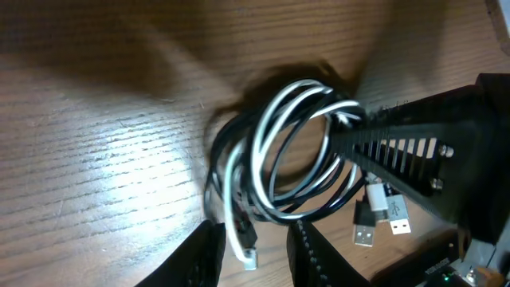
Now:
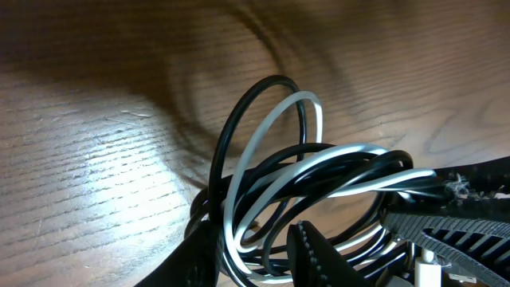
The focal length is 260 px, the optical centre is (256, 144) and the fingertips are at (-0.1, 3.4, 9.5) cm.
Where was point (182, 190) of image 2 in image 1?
[200, 179]
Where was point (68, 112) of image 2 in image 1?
[93, 93]
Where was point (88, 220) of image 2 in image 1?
[107, 203]
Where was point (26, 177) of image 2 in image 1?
[50, 157]
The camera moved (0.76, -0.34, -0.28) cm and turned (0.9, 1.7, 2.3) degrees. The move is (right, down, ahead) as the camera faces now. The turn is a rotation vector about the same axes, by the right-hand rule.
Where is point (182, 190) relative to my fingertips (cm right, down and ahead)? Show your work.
Same point in image 1: (200, 179)
Lens distortion: small
With the camera's turn undone = (200, 179) rotated by (-0.9, -1.7, -2.3) degrees = (193, 186)
Shift in x = 193 − 182 = 11 px
Pixels from centre = 193 − 256 = -63 px
Depth = (focal length × move right − pixels from centre × move ahead) ÷ shift = (260 × 0.76 − (-63) × (-0.28)) ÷ 11 = (197.6 − 17.64) ÷ 11 = 179.96 ÷ 11 = 16.4 cm
Right of the camera = (x − centre x) × depth ÷ focal length = (182 − 256) × 16.4 ÷ 260 = -4.7 cm
Down from the camera = (y − centre y) × depth ÷ focal length = (190 − 144) × 16.4 ÷ 260 = 2.9 cm
From the fingertips = (right, down, depth) − fingertips = (-4.7, 2.9, 16.4) − (-0.1, 3.4, 9.5) = (-4.6, -0.5, 6.9) cm
Between the fingers? no
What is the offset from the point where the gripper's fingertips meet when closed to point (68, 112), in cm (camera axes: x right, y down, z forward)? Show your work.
Same point in image 1: (93, 93)
Lens distortion: small, but the parallax is too slight for a reliable depth
Depth by eye ≈ 11.4 cm
Right of the camera ≈ -8.4 cm
Down from the camera ≈ -1.4 cm
From the fingertips = (right, down, depth) − fingertips = (-8.4, -1.4, 11.4) − (-0.1, 3.4, 9.5) = (-8.3, -4.8, 1.9) cm
Between the fingers? no
